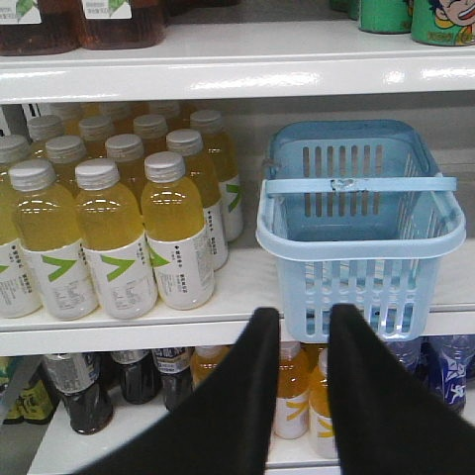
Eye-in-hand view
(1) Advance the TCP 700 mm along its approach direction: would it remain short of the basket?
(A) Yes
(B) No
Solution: B
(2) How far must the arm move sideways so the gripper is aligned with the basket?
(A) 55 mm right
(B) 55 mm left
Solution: A
